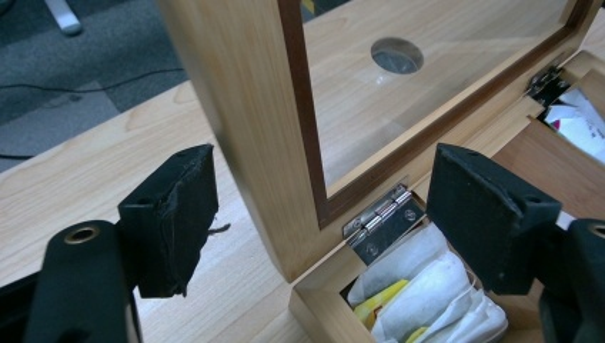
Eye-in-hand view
Looking through the camera, the surface at (561, 129) is about 175 mm away.
Out of the surface at (203, 170) and the surface at (94, 89), the one further from the camera is the surface at (94, 89).
The depth of the surface at (203, 120) is 238 mm.
Of the surface at (250, 249) and the surface at (455, 110), the one in front from the camera's view is the surface at (455, 110).
